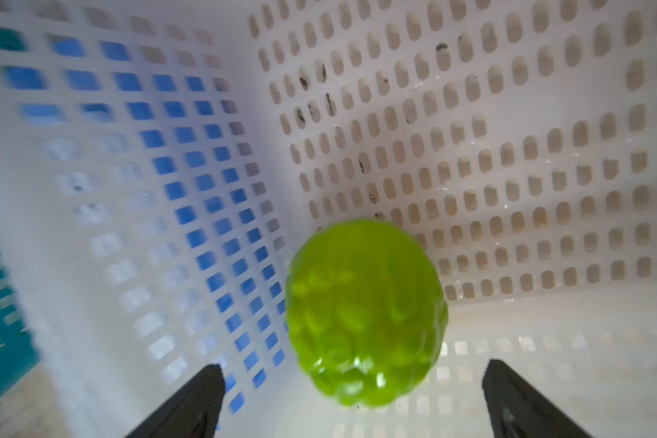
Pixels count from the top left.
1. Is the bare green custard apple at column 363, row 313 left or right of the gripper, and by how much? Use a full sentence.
Laterally, the bare green custard apple at column 363, row 313 lies away from the gripper tips by 0.5 centimetres to the right.
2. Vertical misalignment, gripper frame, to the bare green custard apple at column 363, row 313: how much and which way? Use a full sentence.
The gripper-frame vertical offset from the gripper line to the bare green custard apple at column 363, row 313 comes out to 1.7 centimetres up.
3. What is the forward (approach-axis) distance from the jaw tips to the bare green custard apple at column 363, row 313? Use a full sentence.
Along where the gripper points, the separation between its tips and the bare green custard apple at column 363, row 313 is 1.4 centimetres.
